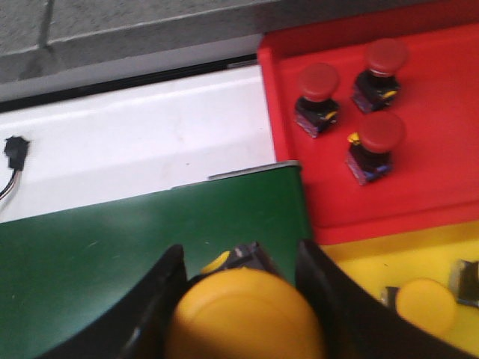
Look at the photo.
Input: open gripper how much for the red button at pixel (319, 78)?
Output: Around 1.4 in.
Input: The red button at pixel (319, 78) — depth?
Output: Around 13.0 in.
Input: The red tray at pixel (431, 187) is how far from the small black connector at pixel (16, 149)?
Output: Around 17.5 in.
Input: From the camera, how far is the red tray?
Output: Around 13.9 in.
